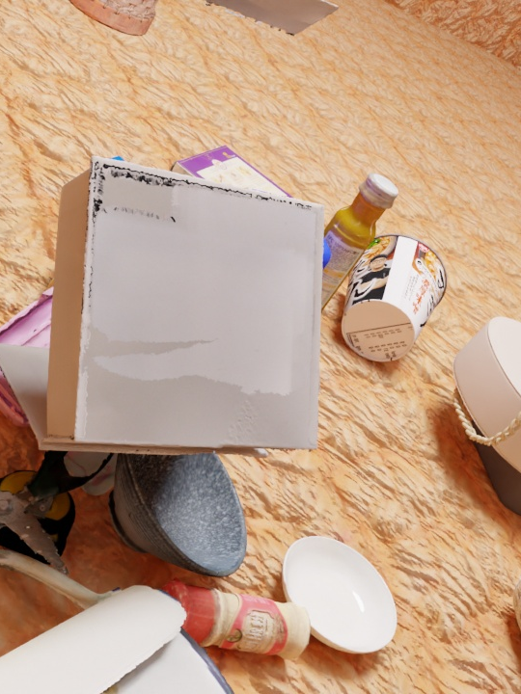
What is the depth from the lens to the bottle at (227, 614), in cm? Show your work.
Edges: (163, 590), (308, 616)
Physical size across the view ≈ 10.3 cm
Size in the image = √((308 - 163)² + (616 - 590)²) = 147 px
Focal length ≈ 890 px
Distance = focal length × physical size / size in the image = 890 × 10.3 / 147 = 62.4 cm
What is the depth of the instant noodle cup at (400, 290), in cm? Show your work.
Edges: (423, 242), (355, 353)
Physical size across the view ≈ 15.5 cm
Size in the image = √((423 - 355)² + (353 - 242)²) = 130 px
Distance = focal length × physical size / size in the image = 890 × 15.5 / 130 = 106.1 cm
